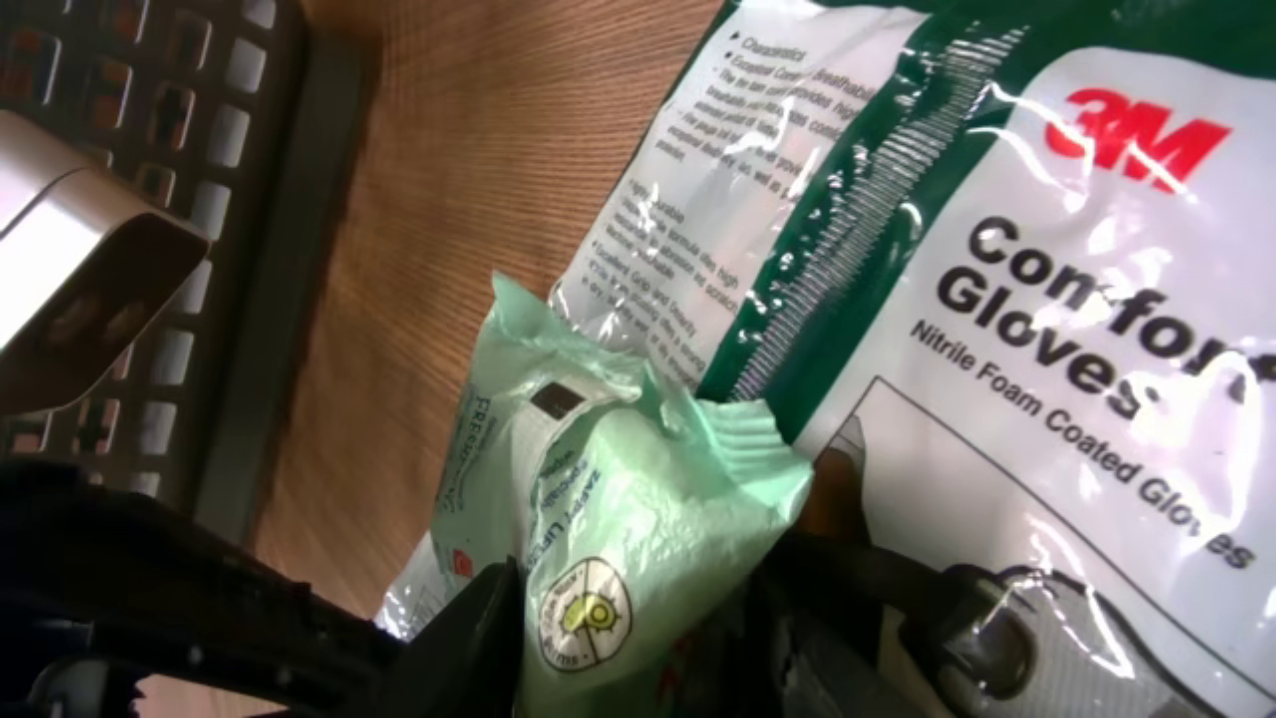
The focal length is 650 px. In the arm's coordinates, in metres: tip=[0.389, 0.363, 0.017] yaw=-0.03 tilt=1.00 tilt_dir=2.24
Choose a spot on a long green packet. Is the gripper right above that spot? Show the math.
Long green packet: pixel (623, 481)
Going straight down, the gripper lands at: (630, 595)
Gap right in the picture ≈ 0.009 m
Gap up in the picture ≈ 0.015 m
Picture right, in the arm's axes = (cos(yaw), sin(yaw)) = (cos(-0.03), sin(-0.03)) = (1.000, -0.030)
Picture up, in the arm's axes = (-sin(yaw), cos(yaw)) = (0.030, 1.000)
Move = gap right · picture right + gap up · picture up = 0.009 · (1.000, -0.030) + 0.015 · (0.030, 1.000) = (0.009, 0.015) m
Target = tip + move = (0.389, 0.363) + (0.009, 0.015) = (0.398, 0.378) m
Distance to move = √(0.009² + 0.015²) = 0.017 m
Lined up (within 0.02 m)? 0.017 < 0.02, so yes
